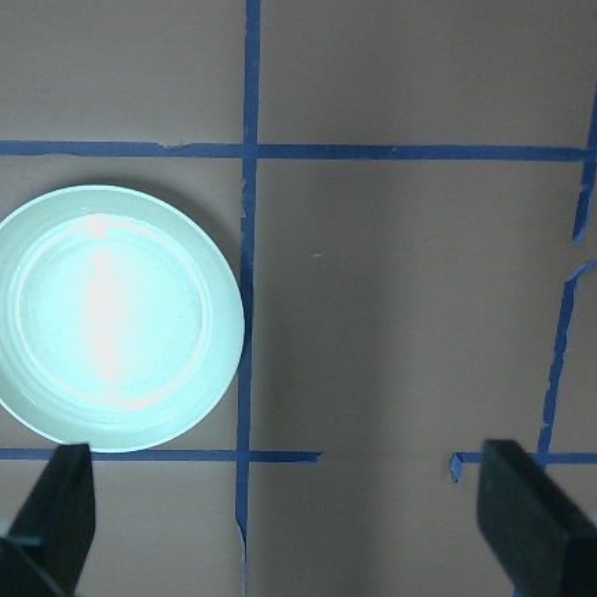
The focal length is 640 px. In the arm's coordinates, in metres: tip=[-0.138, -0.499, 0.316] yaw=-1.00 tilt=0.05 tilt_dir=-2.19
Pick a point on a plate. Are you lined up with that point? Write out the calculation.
Plate: at (106, 326)
Going straight down, the gripper lands at: (255, 247)
Gap right in the picture ≈ -0.109 m
Gap up in the picture ≈ -0.056 m
Picture right, in the arm's axes = (cos(yaw), sin(yaw)) = (cos(-1.00), sin(-1.00)) = (0.540, -0.841)
Picture up, in the arm's axes = (-sin(yaw), cos(yaw)) = (0.841, 0.540)
Move = gap right · picture right + gap up · picture up = -0.109 · (0.540, -0.841) + (-0.056) · (0.841, 0.540) = (-0.106, 0.061) m
New position = tip + move = (-0.138, -0.499) + (-0.106, 0.061) = (-0.244, -0.438) m
Length of the move = √((-0.106)² + 0.061²) = 0.122 m
Lined up (within 0.02 m)? 0.122 ≥ 0.02, so no
